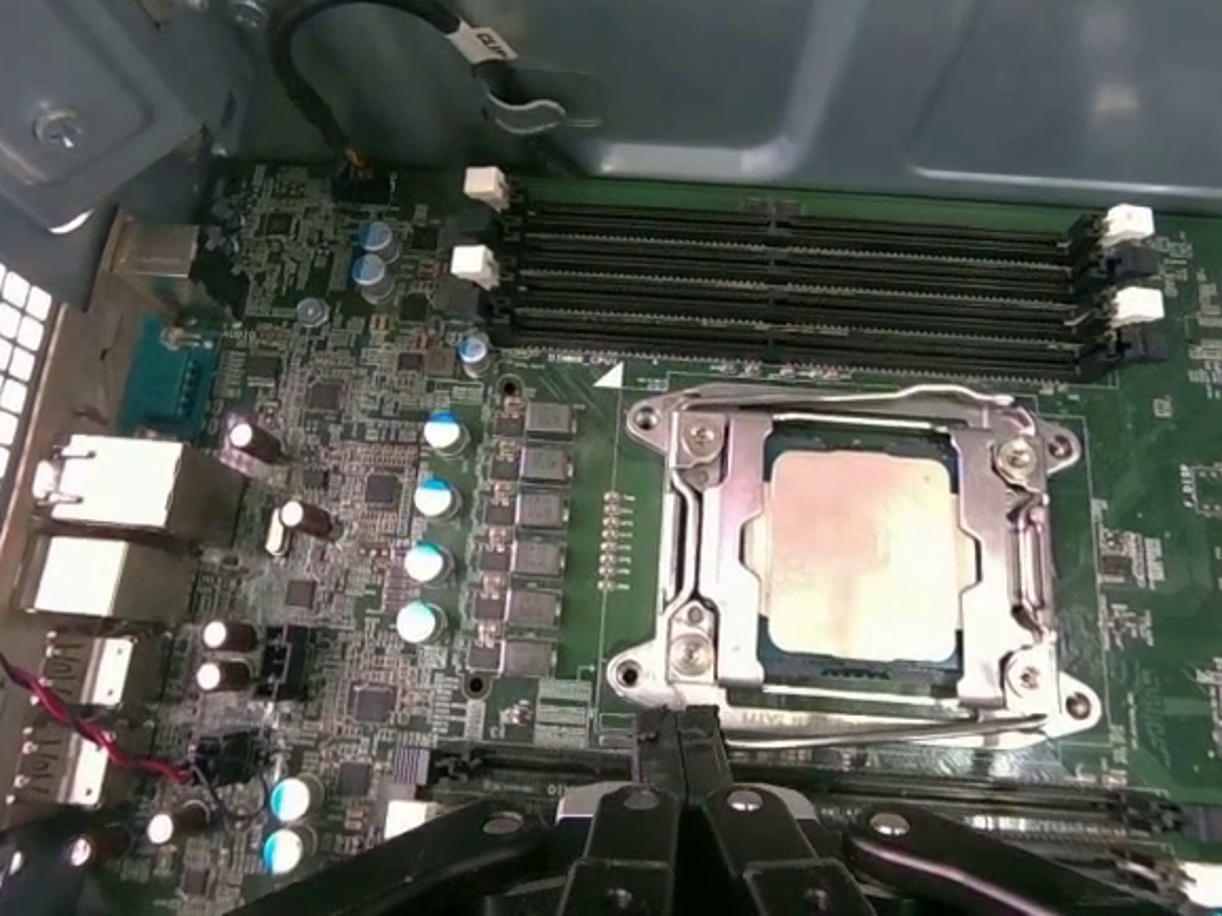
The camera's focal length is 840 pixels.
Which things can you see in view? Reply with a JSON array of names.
["motherboard", "CPU", "CPU retention frame", "memory slots", "capacitors", "rear port connectors", "black cable", "red and black wires", "computer case", "gripper jaws"]
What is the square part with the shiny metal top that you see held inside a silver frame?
It is a CPU seated in its socket.
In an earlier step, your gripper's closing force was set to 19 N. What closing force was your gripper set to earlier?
It was set to 19 N.
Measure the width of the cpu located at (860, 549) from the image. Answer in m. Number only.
0.048
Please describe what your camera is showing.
My gripper is over a green motherboard inside a grey metal computer case, with a CPU clamped in its socket and empty memory slots beside it.
